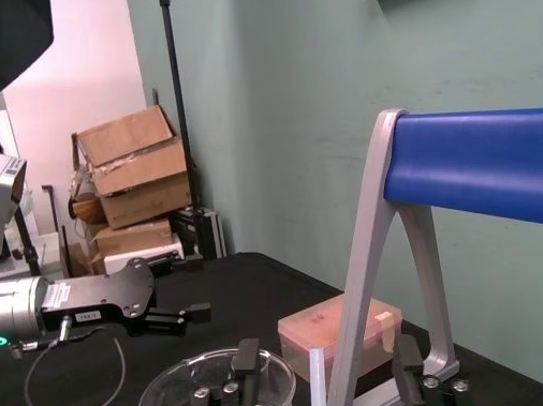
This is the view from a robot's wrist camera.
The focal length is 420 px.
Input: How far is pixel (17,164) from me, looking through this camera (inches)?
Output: 13.5 in
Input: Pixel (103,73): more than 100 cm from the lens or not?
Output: Yes
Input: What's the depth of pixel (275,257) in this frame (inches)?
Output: 58.3 in
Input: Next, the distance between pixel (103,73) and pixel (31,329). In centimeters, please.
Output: 243.9 cm
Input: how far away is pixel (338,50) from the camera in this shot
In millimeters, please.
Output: 972 mm
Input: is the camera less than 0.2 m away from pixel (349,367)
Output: No
